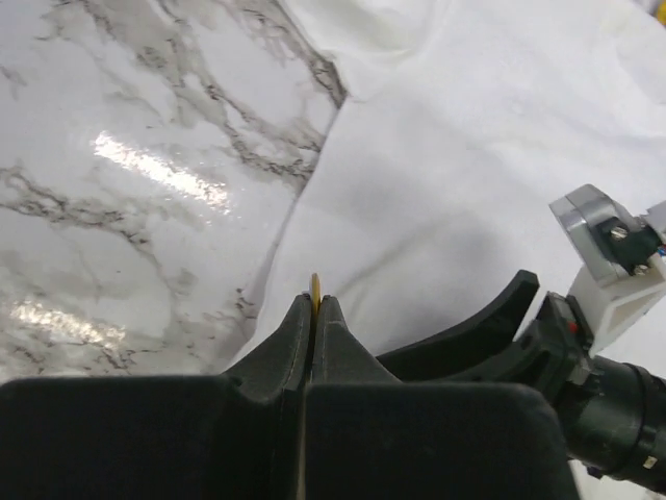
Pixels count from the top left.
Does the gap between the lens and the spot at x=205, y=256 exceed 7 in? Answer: Yes
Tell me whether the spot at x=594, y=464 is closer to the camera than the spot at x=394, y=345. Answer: Yes
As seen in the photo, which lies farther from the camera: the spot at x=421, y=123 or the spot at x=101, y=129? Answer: The spot at x=421, y=123
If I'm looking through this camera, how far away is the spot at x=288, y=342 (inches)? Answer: 3.9 in
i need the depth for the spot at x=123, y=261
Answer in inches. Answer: 9.6 in
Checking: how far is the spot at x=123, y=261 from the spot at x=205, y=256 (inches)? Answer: 1.9 in
